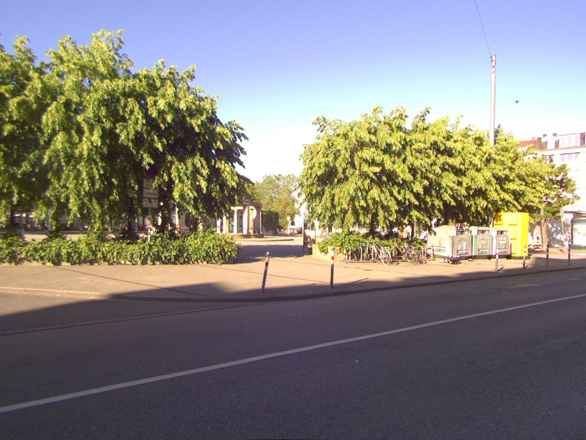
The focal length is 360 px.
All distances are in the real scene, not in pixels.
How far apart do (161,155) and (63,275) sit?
205 inches

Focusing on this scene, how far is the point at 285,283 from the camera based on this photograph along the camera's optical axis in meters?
10.0

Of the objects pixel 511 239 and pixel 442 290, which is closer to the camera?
pixel 442 290

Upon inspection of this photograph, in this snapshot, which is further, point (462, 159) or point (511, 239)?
point (511, 239)

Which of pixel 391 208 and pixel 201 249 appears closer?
pixel 201 249

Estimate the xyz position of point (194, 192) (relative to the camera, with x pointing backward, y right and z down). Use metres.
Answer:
(-13.15, -3.63, -0.97)

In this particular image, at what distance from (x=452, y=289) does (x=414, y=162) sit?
8.28 meters

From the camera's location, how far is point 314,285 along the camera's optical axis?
382 inches

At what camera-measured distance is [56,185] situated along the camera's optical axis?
12.1 metres

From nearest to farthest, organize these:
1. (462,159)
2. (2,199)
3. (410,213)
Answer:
1. (2,199)
2. (410,213)
3. (462,159)

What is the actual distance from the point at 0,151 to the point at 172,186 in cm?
530

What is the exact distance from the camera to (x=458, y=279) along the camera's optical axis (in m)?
11.4

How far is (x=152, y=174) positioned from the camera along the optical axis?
1354cm

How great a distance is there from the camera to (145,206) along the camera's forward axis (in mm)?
14748

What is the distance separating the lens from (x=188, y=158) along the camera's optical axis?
521 inches

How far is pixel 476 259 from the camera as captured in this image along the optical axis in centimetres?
1730

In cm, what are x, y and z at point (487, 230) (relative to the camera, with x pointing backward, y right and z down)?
(-1854, 984, 51)

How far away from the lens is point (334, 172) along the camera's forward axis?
1653cm

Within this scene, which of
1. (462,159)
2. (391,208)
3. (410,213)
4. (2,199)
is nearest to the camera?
(2,199)

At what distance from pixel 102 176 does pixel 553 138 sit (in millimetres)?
85242

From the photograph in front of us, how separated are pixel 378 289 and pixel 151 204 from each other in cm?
878

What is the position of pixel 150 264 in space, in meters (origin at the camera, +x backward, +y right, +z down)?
(-12.70, -5.09, 1.54)

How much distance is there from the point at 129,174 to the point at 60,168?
2372 millimetres
